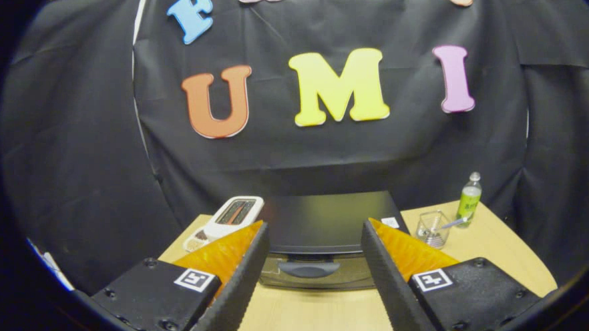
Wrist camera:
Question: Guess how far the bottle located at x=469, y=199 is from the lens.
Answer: 45.4 centimeters

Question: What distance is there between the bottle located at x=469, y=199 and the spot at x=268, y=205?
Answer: 56.4 centimeters

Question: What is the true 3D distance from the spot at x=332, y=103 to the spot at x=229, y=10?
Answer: 67.2 centimeters

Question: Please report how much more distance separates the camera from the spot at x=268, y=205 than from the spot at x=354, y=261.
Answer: 19.2 centimeters

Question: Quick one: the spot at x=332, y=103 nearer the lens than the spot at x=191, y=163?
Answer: Yes

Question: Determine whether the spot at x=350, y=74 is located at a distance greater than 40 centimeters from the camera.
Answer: Yes

